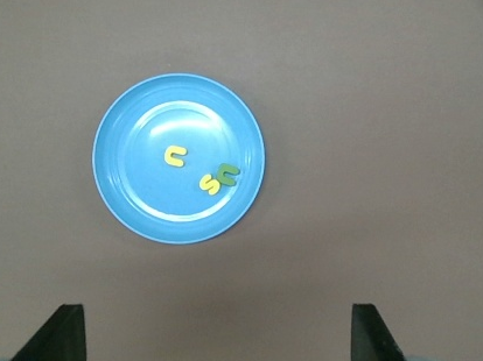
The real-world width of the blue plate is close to 0.20 m.
